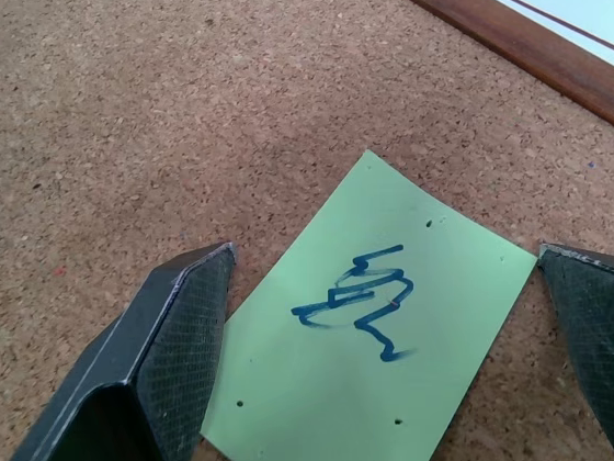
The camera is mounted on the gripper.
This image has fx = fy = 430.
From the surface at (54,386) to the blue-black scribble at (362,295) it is 72 mm.
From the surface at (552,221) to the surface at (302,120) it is 73 mm.
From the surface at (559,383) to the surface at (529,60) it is 96 mm.
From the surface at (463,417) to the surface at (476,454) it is 7 mm.
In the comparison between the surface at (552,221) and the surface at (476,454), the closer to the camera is the surface at (476,454).
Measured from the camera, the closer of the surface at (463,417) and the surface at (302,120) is the surface at (463,417).
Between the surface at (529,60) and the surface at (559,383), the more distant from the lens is the surface at (529,60).
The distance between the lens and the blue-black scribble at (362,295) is 101 mm.
